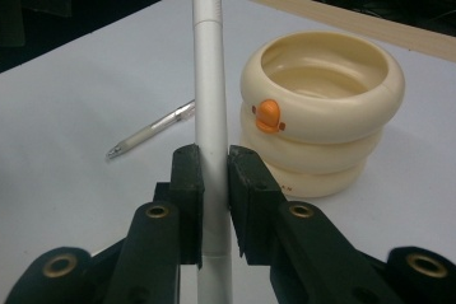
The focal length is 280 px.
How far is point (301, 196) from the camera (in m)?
0.213
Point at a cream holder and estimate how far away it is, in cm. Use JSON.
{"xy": [324, 83], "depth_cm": 22.9}
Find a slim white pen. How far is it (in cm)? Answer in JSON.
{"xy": [182, 112], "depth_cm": 30.2}
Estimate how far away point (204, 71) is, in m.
0.095
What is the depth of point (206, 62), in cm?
9.5
